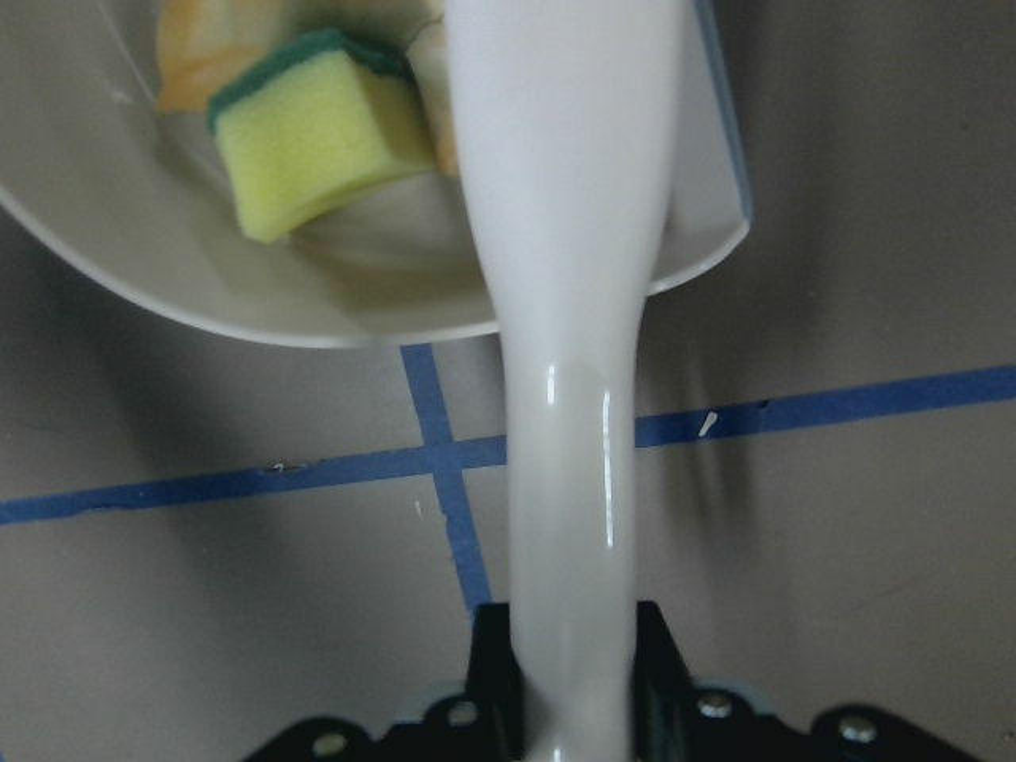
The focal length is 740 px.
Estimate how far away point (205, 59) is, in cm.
17.1
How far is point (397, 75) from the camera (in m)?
0.16
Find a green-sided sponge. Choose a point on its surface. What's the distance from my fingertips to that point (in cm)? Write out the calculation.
Where the fingertips would meet: at (566, 648), depth ≈ 16.0 cm
Green-sided sponge: at (319, 126), depth ≈ 14.6 cm
Ahead = object depth − fingertip depth = 14.6 − 16.0 = -1.4 cm
Right of the fingertips ≈ -5.0 cm
Down from the fingertips ≈ -10.9 cm
Distance = √(ahead² + right² + down²) = √((-1.4)² + (-5.0)² + (-10.9)²) = 12.1 cm
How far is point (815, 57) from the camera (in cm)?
18.2
